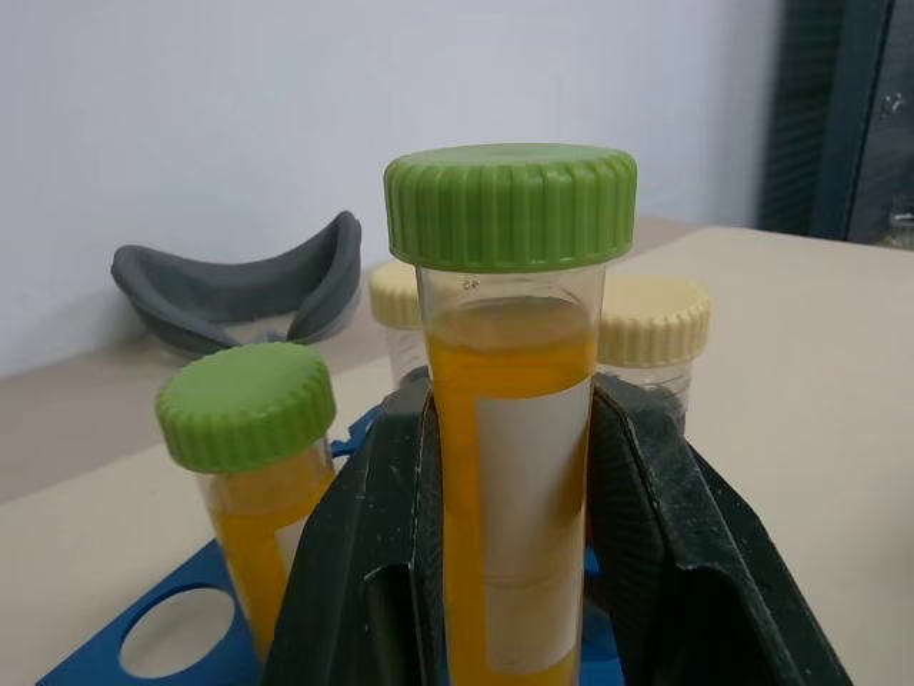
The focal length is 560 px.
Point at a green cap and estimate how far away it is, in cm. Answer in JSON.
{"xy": [249, 406], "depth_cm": 11.5}
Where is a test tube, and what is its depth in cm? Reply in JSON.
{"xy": [511, 229], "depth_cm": 6.8}
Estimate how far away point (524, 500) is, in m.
0.085
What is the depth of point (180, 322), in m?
0.409
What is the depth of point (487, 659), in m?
0.099
